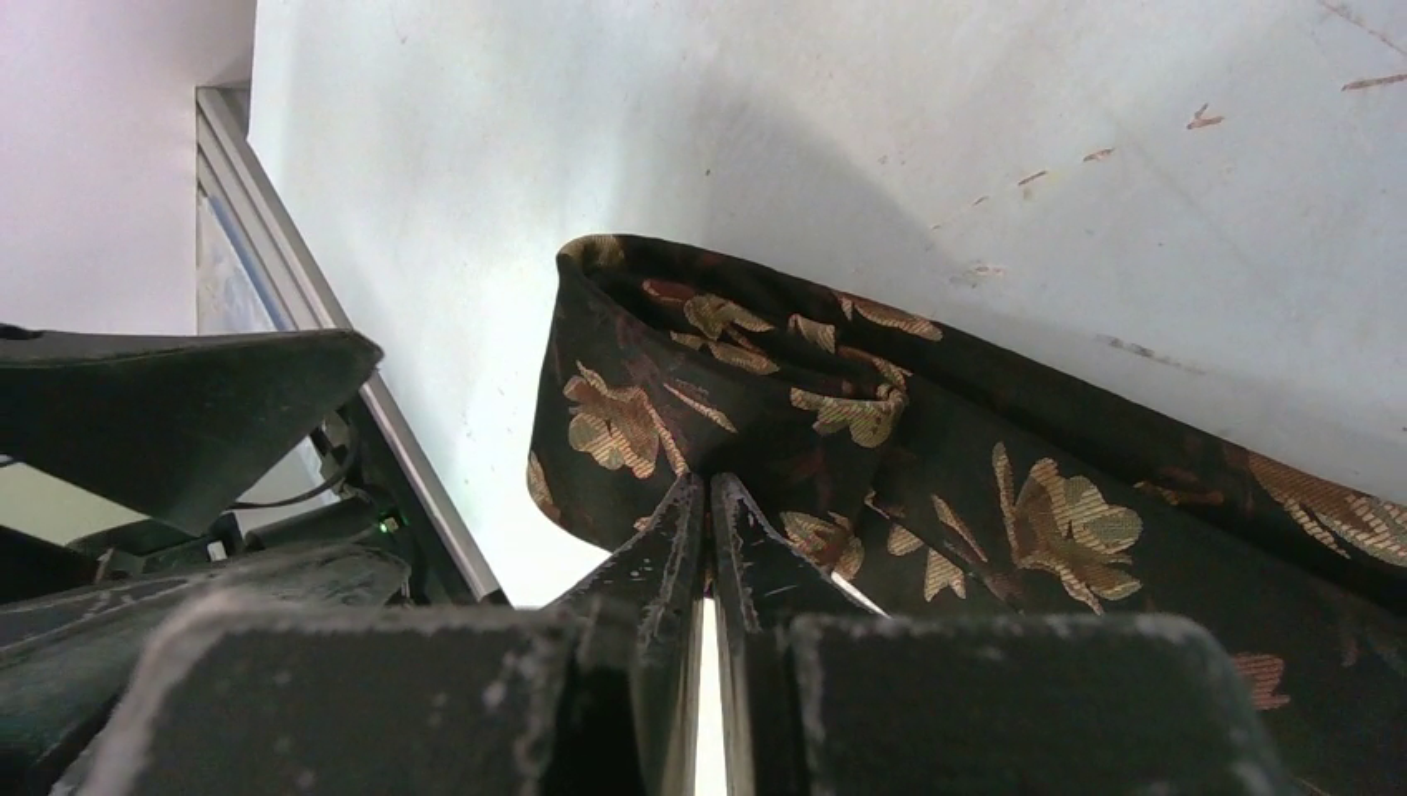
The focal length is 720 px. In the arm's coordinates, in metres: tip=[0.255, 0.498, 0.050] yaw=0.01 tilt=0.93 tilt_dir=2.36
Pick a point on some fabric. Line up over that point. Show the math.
Fabric: pixel (989, 490)
Going straight down, the gripper lands at: (819, 438)
Offset right in the image: about 0.048 m
Offset up in the image: about 0.004 m
Image right, in the arm's axes = (cos(yaw), sin(yaw)) = (cos(0.01), sin(0.01)) = (1.000, 0.010)
Image up, in the arm's axes = (-sin(yaw), cos(yaw)) = (-0.010, 1.000)
Move = offset right * image right + offset up * image up = 0.048 * (1.000, 0.010) + 0.004 * (-0.010, 1.000) = (0.048, 0.004) m
New position = tip + move = (0.255, 0.498) + (0.048, 0.004) = (0.303, 0.502) m
Distance to move = sqrt(0.048^2 + 0.004^2) = 0.048 m
Lined up before moving (within 0.02 m)? 0.048 >= 0.02, so no
